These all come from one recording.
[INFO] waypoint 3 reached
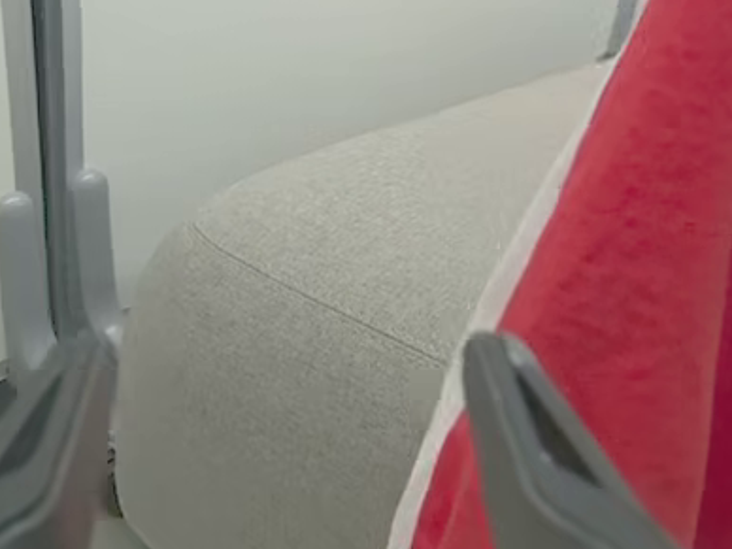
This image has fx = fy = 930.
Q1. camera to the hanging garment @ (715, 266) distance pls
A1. 17.2 centimetres

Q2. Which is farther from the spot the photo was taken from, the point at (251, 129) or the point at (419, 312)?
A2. The point at (251, 129)

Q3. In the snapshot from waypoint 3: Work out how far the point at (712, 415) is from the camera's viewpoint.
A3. 18.5 centimetres

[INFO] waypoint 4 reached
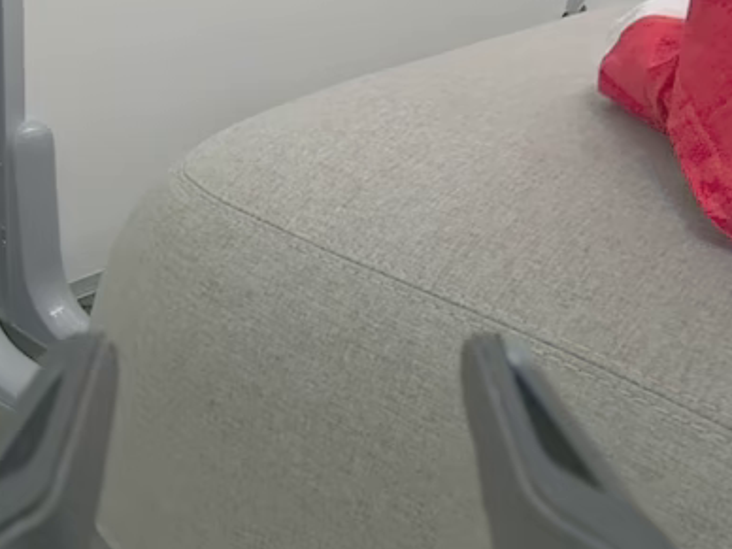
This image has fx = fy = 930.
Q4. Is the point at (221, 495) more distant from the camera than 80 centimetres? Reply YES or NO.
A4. NO

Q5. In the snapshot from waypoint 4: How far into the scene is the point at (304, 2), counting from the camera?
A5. 94.9 centimetres

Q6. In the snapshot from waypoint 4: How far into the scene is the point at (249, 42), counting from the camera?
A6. 90.2 centimetres

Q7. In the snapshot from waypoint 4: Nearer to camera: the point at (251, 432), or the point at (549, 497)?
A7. The point at (549, 497)

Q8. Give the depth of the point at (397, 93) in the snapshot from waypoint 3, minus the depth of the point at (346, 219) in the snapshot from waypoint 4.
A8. 76.2 centimetres

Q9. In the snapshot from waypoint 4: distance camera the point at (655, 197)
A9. 41.0 centimetres

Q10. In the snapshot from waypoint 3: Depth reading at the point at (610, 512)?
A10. 7.5 centimetres

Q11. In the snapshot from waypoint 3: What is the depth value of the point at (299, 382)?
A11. 46.9 centimetres

